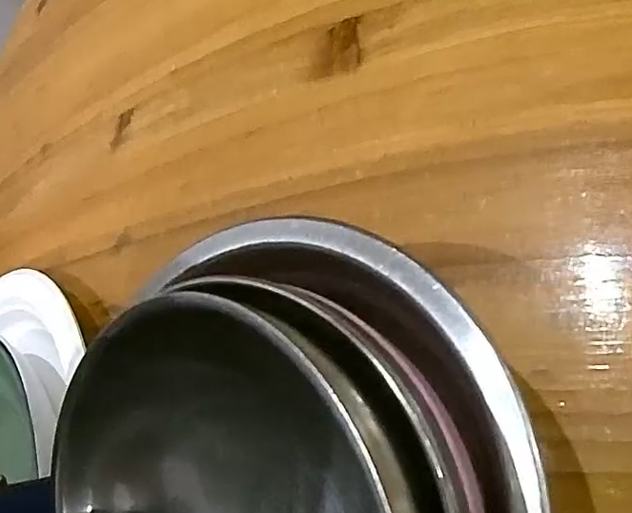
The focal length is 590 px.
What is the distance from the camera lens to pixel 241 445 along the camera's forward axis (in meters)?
0.14

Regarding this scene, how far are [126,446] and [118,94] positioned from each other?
23.7 centimetres

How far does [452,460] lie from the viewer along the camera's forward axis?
3.81 inches

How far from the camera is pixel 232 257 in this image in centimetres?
15.4

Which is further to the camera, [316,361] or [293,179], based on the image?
[293,179]

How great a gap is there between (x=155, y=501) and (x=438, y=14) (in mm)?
192

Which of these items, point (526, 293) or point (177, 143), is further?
point (177, 143)

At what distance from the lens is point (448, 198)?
0.598ft

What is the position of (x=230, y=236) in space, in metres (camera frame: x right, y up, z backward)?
(-0.023, 0.006, -0.157)

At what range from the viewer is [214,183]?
246 millimetres

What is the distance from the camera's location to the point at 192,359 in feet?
0.46

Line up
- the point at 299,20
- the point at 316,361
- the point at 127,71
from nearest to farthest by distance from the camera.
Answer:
the point at 316,361
the point at 299,20
the point at 127,71

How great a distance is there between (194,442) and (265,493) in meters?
0.02

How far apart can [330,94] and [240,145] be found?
4.4 centimetres

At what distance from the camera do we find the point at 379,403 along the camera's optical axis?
3.88 inches

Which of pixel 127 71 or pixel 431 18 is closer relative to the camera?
pixel 431 18

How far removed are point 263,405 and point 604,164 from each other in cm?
11.8

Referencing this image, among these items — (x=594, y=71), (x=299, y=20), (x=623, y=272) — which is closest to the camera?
(x=623, y=272)

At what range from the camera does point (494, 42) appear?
0.633 ft

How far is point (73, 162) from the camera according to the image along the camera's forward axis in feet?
1.08

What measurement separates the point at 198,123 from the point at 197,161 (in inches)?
0.85

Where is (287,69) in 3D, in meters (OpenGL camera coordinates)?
(-0.016, 0.081, -0.245)

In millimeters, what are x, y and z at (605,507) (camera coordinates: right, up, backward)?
(75, -64, -128)
